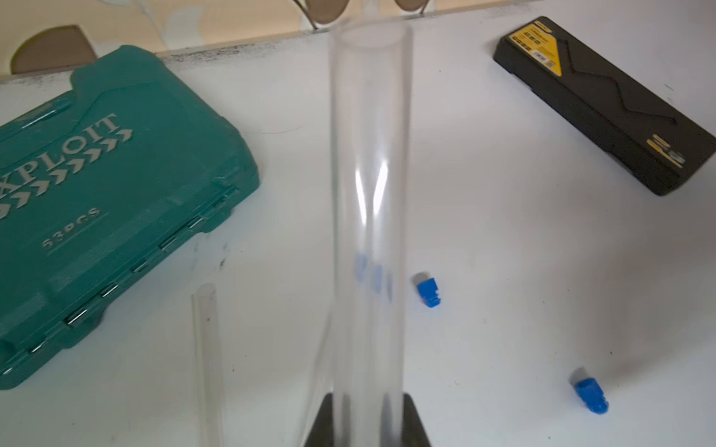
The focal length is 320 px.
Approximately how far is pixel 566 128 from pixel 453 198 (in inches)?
6.72

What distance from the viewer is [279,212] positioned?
300 mm

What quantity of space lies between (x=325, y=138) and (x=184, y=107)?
13.0cm

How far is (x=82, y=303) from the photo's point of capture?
228 mm

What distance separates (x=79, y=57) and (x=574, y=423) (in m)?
0.621

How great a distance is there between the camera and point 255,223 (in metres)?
0.294

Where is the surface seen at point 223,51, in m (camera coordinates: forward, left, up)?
(0.399, 0.164, 0.197)

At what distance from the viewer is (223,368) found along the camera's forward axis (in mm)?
240

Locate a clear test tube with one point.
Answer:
[369,168]

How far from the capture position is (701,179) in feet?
1.082

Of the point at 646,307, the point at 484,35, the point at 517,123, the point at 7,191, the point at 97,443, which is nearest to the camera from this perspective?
the point at 97,443

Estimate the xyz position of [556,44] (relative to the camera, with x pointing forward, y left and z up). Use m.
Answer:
(0.385, -0.244, 0.205)

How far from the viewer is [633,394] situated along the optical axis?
0.235 m

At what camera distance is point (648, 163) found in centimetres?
31.5

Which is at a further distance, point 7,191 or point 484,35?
point 484,35

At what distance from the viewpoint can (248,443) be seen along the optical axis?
8.65 inches

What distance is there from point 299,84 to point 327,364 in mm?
290

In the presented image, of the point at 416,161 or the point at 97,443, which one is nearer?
the point at 97,443
